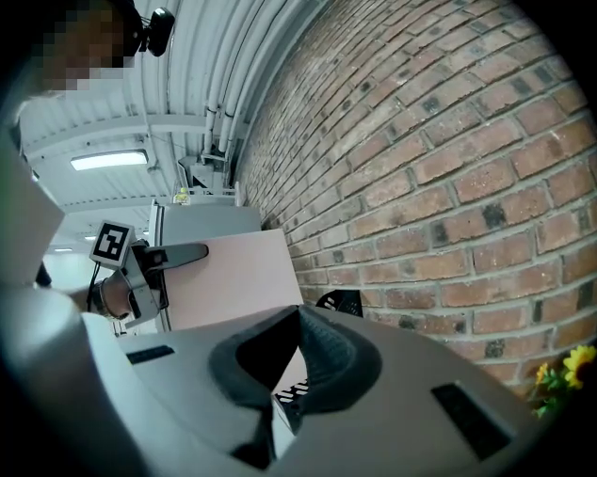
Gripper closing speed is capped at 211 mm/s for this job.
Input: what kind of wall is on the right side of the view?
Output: It's a reddish-brown brick wall.
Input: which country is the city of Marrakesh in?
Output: Morocco
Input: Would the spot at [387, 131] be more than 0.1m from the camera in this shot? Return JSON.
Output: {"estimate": true}
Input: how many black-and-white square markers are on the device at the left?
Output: There is one square marker visible on it.
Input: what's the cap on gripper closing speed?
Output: The closing speed is capped at 211 mm/s.
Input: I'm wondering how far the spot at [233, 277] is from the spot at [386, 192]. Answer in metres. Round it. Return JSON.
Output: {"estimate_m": 0.35}
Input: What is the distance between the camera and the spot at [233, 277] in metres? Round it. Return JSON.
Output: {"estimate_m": 0.23}
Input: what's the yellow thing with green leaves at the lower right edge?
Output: yellow flowers
